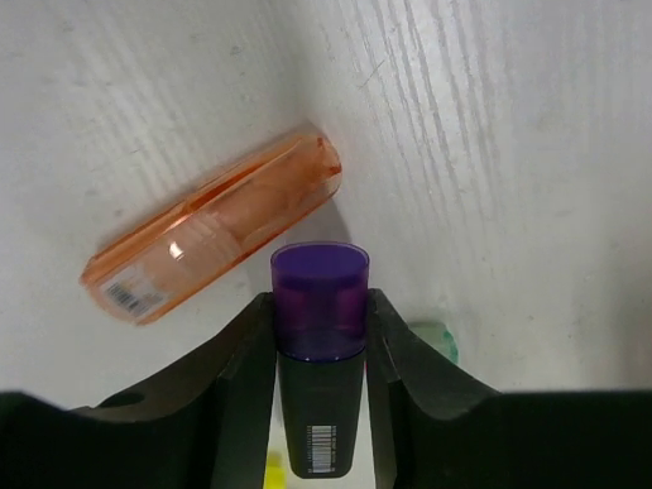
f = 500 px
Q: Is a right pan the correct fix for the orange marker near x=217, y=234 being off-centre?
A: No
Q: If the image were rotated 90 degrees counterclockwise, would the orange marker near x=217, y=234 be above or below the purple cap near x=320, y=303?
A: Below
